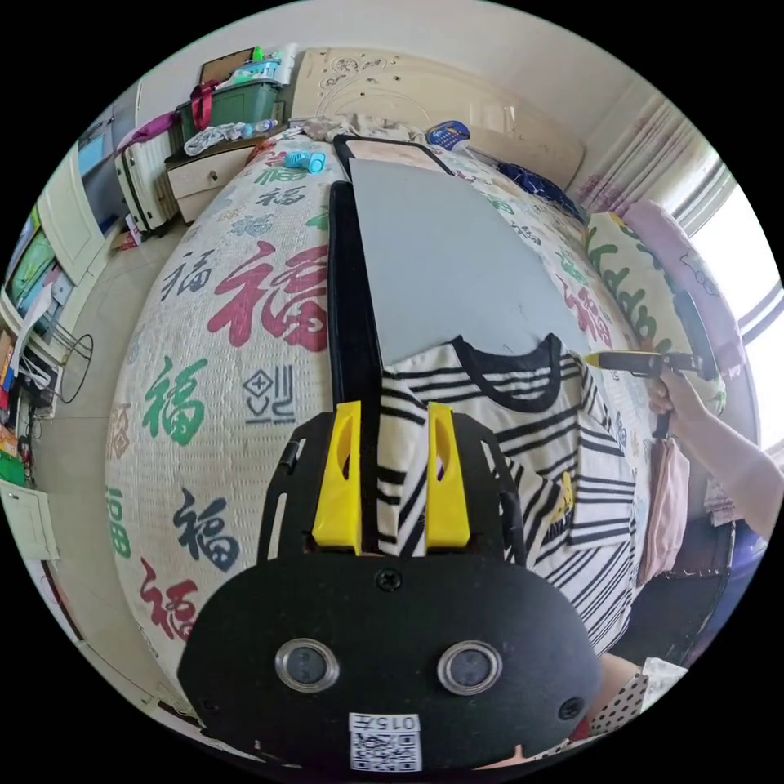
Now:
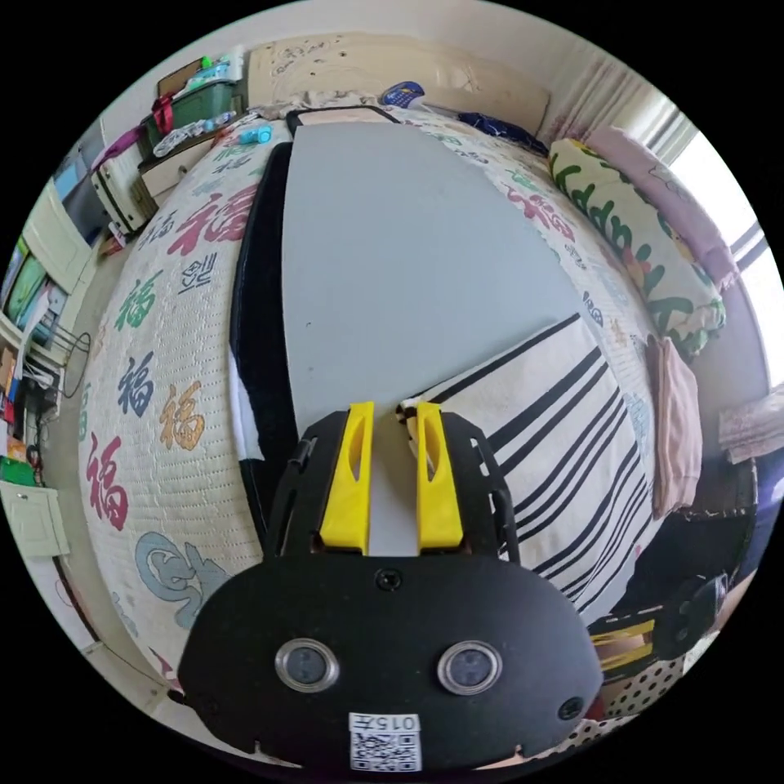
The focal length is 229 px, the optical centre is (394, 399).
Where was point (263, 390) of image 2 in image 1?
hidden
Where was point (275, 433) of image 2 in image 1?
hidden
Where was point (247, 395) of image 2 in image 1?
hidden
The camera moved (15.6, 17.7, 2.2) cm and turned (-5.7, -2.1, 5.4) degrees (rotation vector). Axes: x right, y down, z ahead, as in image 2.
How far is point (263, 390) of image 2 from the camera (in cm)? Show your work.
Match in image 1: hidden, so can't triangulate
Estimated depth ≈ 21.0 cm
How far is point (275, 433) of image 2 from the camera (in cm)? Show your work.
Match in image 1: hidden, so can't triangulate
Estimated depth ≈ 20.3 cm
